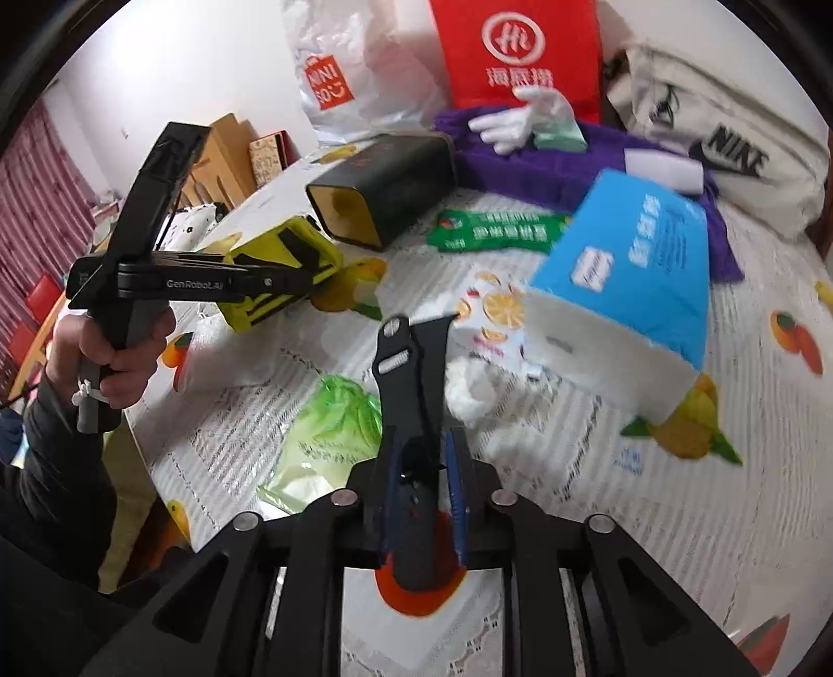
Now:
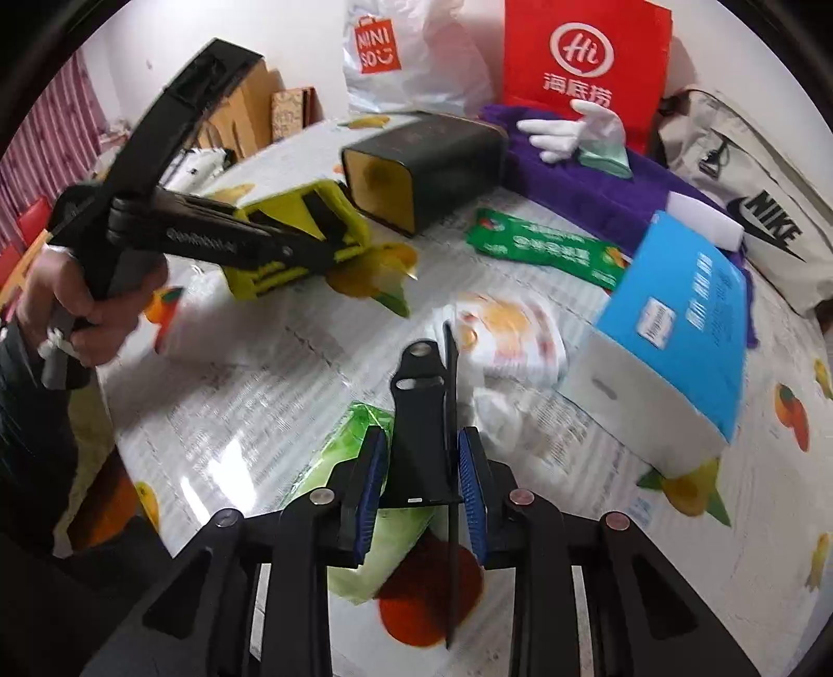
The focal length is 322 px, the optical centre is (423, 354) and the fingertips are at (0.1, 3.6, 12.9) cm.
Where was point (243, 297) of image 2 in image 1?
[241, 329]
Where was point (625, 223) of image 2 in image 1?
[575, 190]
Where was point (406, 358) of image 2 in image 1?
[382, 340]
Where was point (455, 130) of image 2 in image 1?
[402, 146]
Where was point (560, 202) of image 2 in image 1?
[511, 187]
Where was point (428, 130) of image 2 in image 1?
[378, 152]
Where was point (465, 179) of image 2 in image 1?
[417, 189]
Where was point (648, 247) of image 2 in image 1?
[590, 203]
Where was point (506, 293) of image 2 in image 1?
[469, 280]
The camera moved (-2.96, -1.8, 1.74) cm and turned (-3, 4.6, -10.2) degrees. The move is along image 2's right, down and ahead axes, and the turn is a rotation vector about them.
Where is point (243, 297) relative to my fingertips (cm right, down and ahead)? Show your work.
Match in image 1: (241, 329)
Lens distortion: too large to triangulate
Estimated depth ≈ 16.8 cm
Right of the camera ≈ -10.7 cm
Down from the camera ≈ -3.4 cm
From the fingertips = (right, down, depth) - fingertips = (-10.7, -3.4, 16.8) - (0.1, 3.6, 12.9) = (-10.8, -7.0, 3.9) cm
Between the fingers? no
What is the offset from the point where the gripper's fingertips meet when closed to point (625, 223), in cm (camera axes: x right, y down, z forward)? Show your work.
Match in image 1: (575, 190)
Lens distortion: too large to triangulate
Estimated depth ≈ 20.2 cm
Right of the camera ≈ 16.0 cm
Down from the camera ≈ -10.3 cm
From the fingertips = (right, down, depth) - fingertips = (16.0, -10.3, 20.2) - (0.1, 3.6, 12.9) = (15.9, -13.9, 7.3) cm
Between the fingers? no
